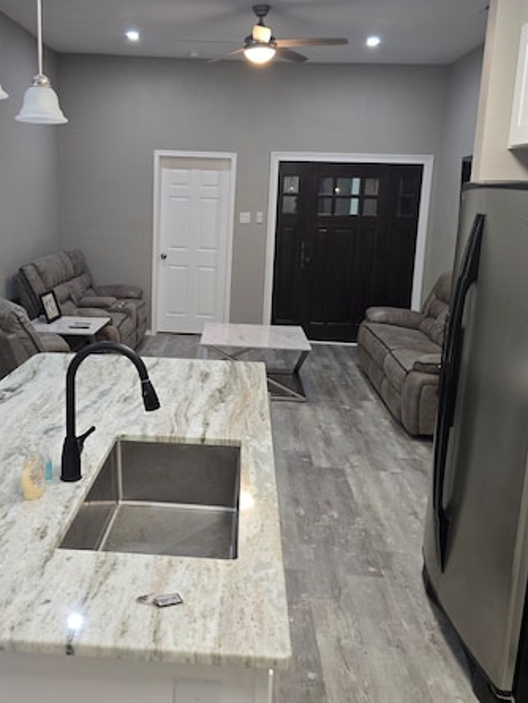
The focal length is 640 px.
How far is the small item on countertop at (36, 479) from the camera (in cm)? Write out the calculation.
Endpoints: (40, 453), (26, 500)
Physical span ≈ 11.9 cm
Span in the image = √((40 - 26)² + (500 - 453)²) = 49 px
Distance = focal length × physical span / span in the image = 640 × 11.9 / 49 = 155.4 cm
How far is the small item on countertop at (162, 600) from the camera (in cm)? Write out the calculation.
Endpoints: (136, 601), (183, 599)
Physical span ≈ 8.6 cm
Span in the image = √((183 - 136)² + (601 - 599)²) = 47 px
Distance = focal length × physical span / span in the image = 640 × 8.6 / 47 = 117.1 cm
